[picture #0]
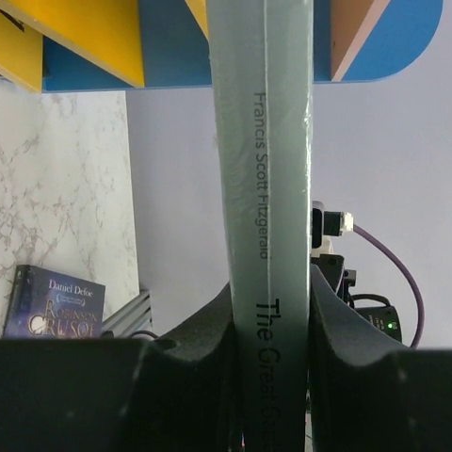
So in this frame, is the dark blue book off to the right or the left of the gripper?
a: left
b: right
a
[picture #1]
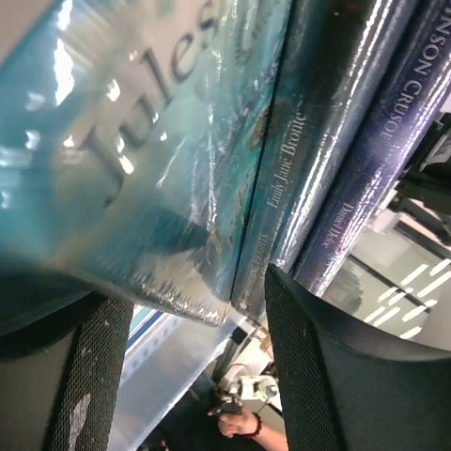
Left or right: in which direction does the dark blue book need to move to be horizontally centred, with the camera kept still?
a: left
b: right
a
